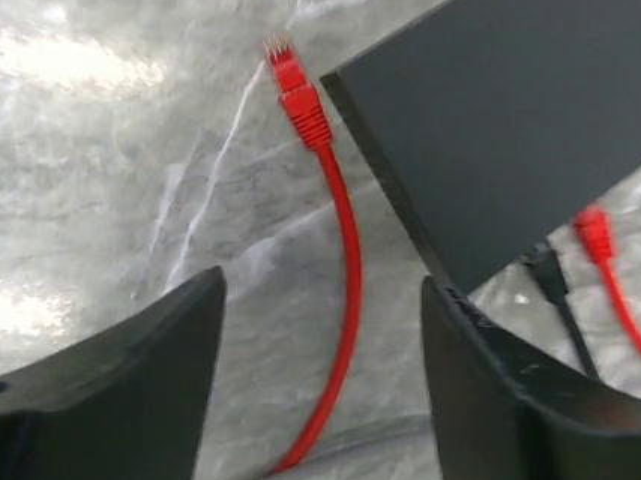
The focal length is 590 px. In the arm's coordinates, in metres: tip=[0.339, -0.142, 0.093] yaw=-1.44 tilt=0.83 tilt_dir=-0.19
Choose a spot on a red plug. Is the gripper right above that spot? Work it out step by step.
Red plug: pixel (297, 95)
Spot straight below the gripper: (261, 240)
Gap right in the picture ≈ 0.011 m
Gap up in the picture ≈ 0.054 m
Picture right, in the arm's axes = (cos(yaw), sin(yaw)) = (cos(-1.44), sin(-1.44)) = (0.130, -0.991)
Picture up, in the arm's axes = (-sin(yaw), cos(yaw)) = (0.991, 0.130)
Move = gap right × picture right + gap up × picture up = 0.011 × (0.130, -0.991) + 0.054 × (0.991, 0.130) = (0.055, -0.004) m
Goal = tip + move = (0.339, -0.142) + (0.055, -0.004) = (0.394, -0.146) m
Distance to move = √(0.055² + (-0.004)²) = 0.055 m
Lined up (within 0.02 m)? 0.055 ≥ 0.02, so no
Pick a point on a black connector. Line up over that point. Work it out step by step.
Black connector: pixel (542, 263)
Spot straight below the gripper: (261, 240)
Gap right in the picture ≈ 0.116 m
Gap up in the picture ≈ -0.012 m
Picture right, in the arm's axes = (cos(yaw), sin(yaw)) = (cos(-1.44), sin(-1.44)) = (0.130, -0.991)
Picture up, in the arm's axes = (-sin(yaw), cos(yaw)) = (0.991, 0.130)
Move = gap right × picture right + gap up × picture up = 0.116 × (0.130, -0.991) + (-0.012) × (0.991, 0.130) = (0.003, -0.117) m
Goal = tip + move = (0.339, -0.142) + (0.003, -0.117) = (0.342, -0.259) m
Distance to move = √(0.003² + (-0.117)²) = 0.117 m
Already lined up (within 0.02 m)? 0.117 ≥ 0.02, so no
